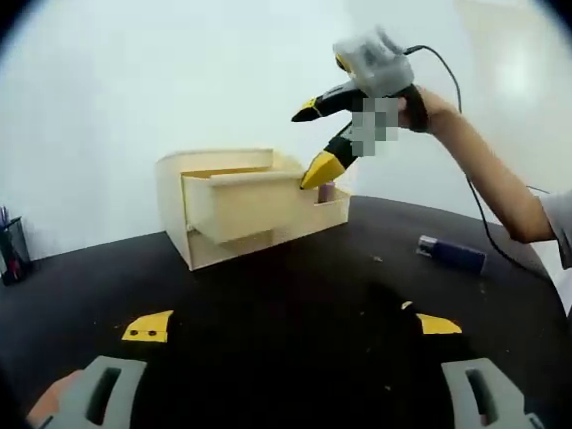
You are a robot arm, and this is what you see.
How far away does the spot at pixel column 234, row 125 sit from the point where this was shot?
0.454 metres
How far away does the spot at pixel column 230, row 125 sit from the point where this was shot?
0.448 metres
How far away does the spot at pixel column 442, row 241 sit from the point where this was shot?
0.262 metres
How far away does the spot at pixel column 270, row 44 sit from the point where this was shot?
0.449 metres
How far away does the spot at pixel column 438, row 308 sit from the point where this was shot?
0.155 metres
